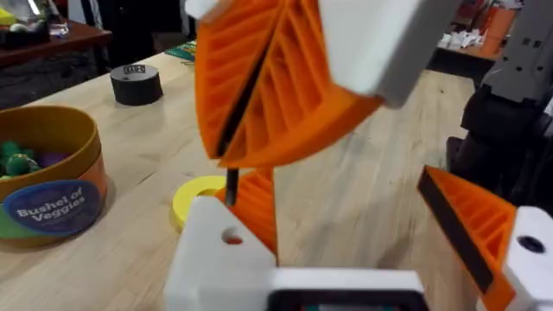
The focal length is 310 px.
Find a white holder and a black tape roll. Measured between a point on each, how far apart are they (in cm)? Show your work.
White holder: pixel (219, 254), depth ~ 9.9 cm
Black tape roll: pixel (136, 84), depth ~ 56.3 cm
Difference in the image plane ~ 28.1 cm
Depth difference = 56.3 - 9.9 = 46.4 cm
Distance = sqrt(difference in the image plane**2 + depth difference**2) = sqrt(28.1**2 + 46.4**2) = 54.2 cm
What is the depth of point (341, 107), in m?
0.104
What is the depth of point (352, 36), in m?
0.096
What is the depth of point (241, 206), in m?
0.128
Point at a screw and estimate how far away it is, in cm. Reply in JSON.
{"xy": [231, 183], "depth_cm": 12.3}
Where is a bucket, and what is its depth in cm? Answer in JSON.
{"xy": [52, 176], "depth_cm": 27.8}
